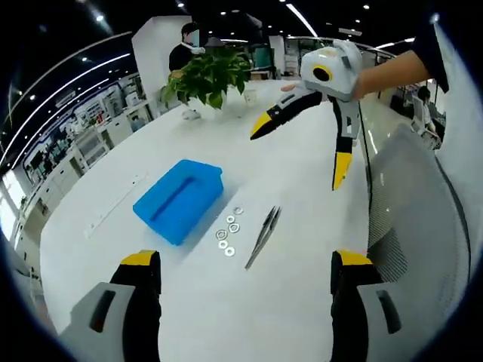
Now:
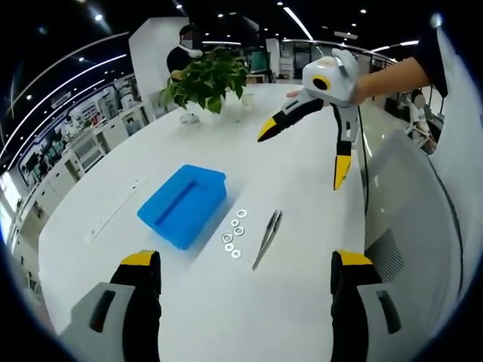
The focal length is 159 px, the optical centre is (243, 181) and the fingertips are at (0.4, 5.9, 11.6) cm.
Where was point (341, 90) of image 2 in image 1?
[344, 82]
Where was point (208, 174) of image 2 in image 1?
[205, 169]
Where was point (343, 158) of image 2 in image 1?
[343, 156]
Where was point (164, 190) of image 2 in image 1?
[161, 185]
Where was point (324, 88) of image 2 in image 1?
[325, 79]
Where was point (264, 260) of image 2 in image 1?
[258, 258]
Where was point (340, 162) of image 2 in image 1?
[340, 160]
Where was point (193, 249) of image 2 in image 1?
[187, 245]
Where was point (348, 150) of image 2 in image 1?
[348, 147]
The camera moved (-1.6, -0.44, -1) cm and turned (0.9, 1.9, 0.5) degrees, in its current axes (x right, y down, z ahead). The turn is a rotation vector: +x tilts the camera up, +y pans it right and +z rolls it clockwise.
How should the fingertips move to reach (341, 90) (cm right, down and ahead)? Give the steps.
Match in image 1: (344, 82)
Lens distortion: too large to triangulate
Estimated depth ≈ 15.6 cm
Right of the camera ≈ 13.0 cm
Down from the camera ≈ -12.2 cm
From the fingertips = (right, down, depth) - fingertips = (13.0, -12.2, 15.6) - (0.4, 5.9, 11.6) = (12.6, -18.1, 4.0) cm
Would the fingertips close on that exact spot? no
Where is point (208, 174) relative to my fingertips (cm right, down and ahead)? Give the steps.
Match in image 1: (205, 169)
Lens distortion: small
With the camera's turn undone = (205, 169) rotated by (-0.9, -1.9, -0.5) degrees = (199, 172)
Parallax in x = 199 - 208 = -9 px, too small to triangulate
Estimated depth ≈ 33.4 cm
Right of the camera ≈ -7.5 cm
Down from the camera ≈ -1.4 cm
From the fingertips = (right, down, depth) - fingertips = (-7.5, -1.4, 33.4) - (0.4, 5.9, 11.6) = (-7.9, -7.3, 21.8) cm
Would the fingertips close on that exact spot? no
